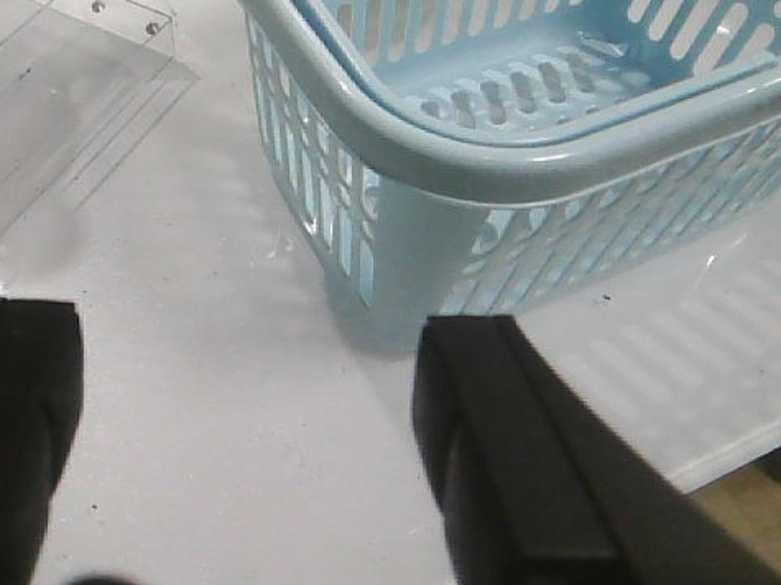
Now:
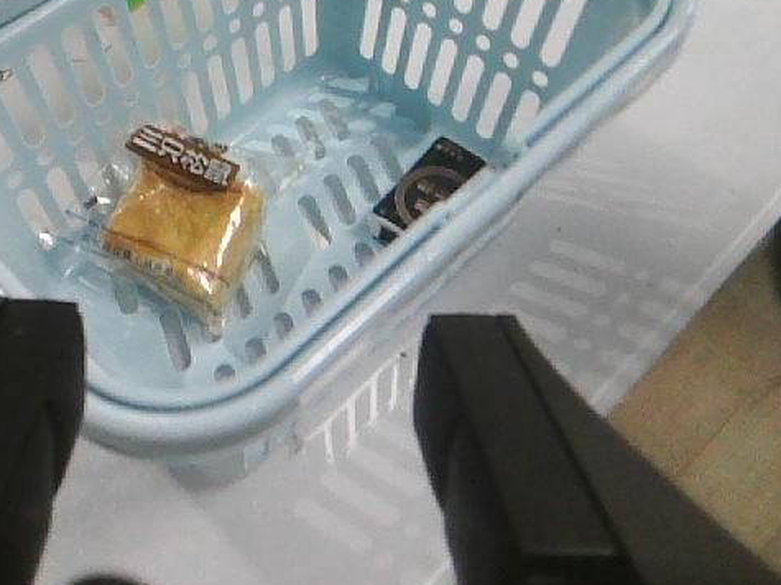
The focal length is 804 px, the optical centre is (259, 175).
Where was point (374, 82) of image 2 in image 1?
[632, 49]
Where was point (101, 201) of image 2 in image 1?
hidden
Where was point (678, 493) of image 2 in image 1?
on the gripper
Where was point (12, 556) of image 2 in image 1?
on the gripper
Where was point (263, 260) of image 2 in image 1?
hidden
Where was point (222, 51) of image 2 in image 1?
out of view
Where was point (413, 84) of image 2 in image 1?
[679, 54]
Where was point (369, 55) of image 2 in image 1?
[636, 17]
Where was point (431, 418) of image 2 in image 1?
on the gripper
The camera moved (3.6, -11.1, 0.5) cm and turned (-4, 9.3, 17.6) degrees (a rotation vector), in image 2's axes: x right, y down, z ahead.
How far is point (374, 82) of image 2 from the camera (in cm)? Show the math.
Match in image 1: (632, 49)
Lens distortion: small
With the camera's turn undone = (632, 49) rotated by (4, -9.3, -17.6) degrees = (430, -84)
Disparity in y = -84 - 82 = -166 px
Pixels from centre = -84 - 175 = -259 px
Depth = (focal length × move down - pixels from centre × move ahead) / disparity = (804 × (-11.1) - (-259) × 0.5) / (-166) = (-8924.4 - (-129.5)) / (-166) = -8794.9 / (-166) = 53.0 cm
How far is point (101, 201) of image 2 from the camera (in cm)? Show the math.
Match in image 1: hidden, so can't triangulate
Estimated depth ≈ 47.0 cm
